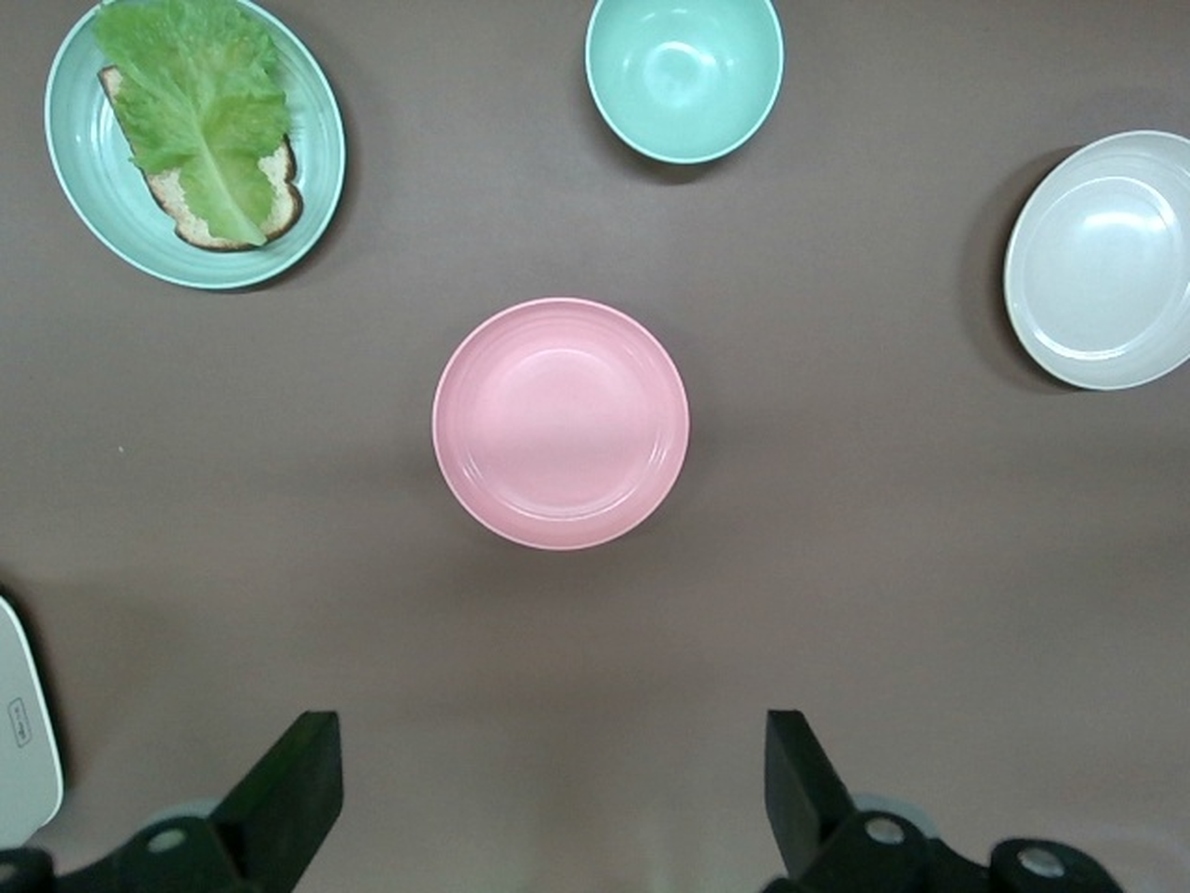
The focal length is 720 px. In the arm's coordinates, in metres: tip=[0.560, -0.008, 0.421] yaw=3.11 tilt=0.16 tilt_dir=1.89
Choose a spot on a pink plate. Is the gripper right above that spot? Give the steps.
Pink plate: at (562, 425)
Spot straight below the gripper: (557, 406)
Offset right in the image: about 0.003 m
Offset up in the image: about -0.015 m
Image right, in the arm's axes = (cos(yaw), sin(yaw)) = (cos(3.11), sin(3.11)) = (-1.000, 0.032)
Image up, in the arm's axes = (-sin(yaw), cos(yaw)) = (-0.032, -1.000)
Move = offset right * image right + offset up * image up = 0.003 * (-1.000, 0.032) + (-0.015) * (-0.032, -1.000) = (-0.003, 0.015) m
Goal = tip + move = (0.560, -0.008) + (-0.003, 0.015) = (0.557, 0.007) m
Length of the move = sqrt((-0.003)^2 + 0.015^2) = 0.015 m
Lined up (within 0.02 m)? 0.015 < 0.02, so yes
